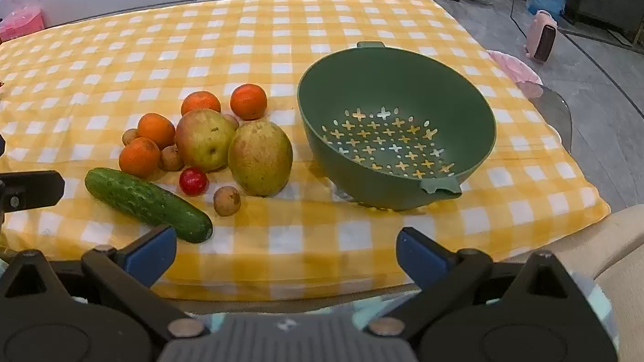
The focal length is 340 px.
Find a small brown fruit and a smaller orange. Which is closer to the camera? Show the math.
Small brown fruit: pixel (227, 199), depth ≈ 30.3 cm
Smaller orange: pixel (247, 101), depth ≈ 39.1 cm
Depths: 30.3 < 39.1
Closer to the camera: small brown fruit
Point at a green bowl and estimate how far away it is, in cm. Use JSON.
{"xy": [397, 127], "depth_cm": 40.1}
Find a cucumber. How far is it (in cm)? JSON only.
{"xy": [126, 193], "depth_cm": 29.1}
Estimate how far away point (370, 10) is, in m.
0.65
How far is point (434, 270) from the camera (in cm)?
9.8
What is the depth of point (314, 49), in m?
0.54
